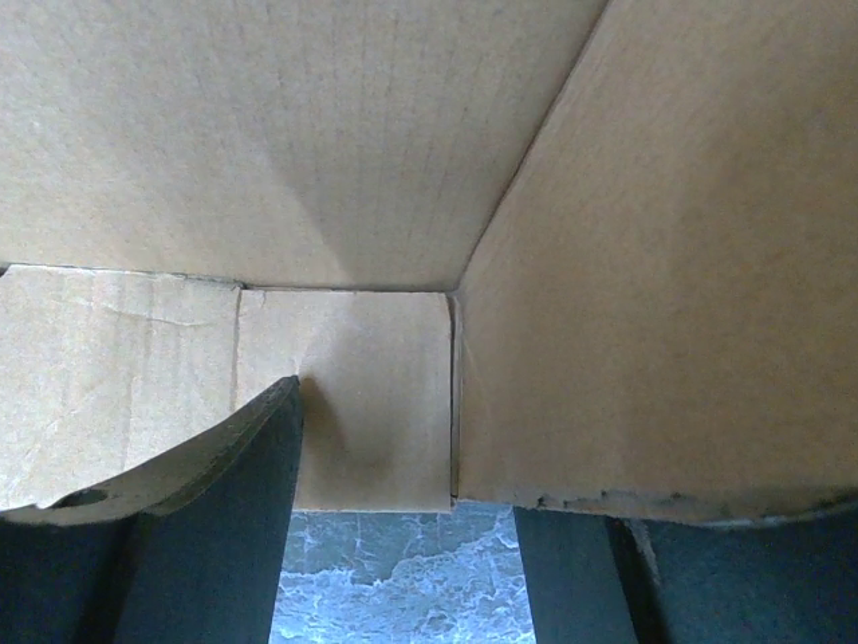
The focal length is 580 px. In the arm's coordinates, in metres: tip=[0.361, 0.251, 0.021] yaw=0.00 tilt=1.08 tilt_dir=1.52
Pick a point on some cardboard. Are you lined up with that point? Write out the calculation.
Cardboard: pixel (719, 287)
Spot straight below the gripper: (399, 389)
Error right in the picture ≈ 0.018 m
Error up in the picture ≈ 0.001 m
Picture right, in the arm's axes = (cos(yaw), sin(yaw)) = (cos(0.00), sin(0.00)) = (1.000, 0.000)
Picture up, in the arm's axes = (-sin(yaw), cos(yaw)) = (0.000, 1.000)
Move = error right * picture right + error up * picture up = 0.018 * (1.000, 0.000) + 0.001 * (0.000, 1.000) = (0.018, 0.001) m
Target = tip + move = (0.361, 0.251) + (0.018, 0.001) = (0.379, 0.252) m
Distance to move = sqrt(0.018^2 + 0.001^2) = 0.018 m
Lined up (within 0.02 m)? 0.018 < 0.02, so yes
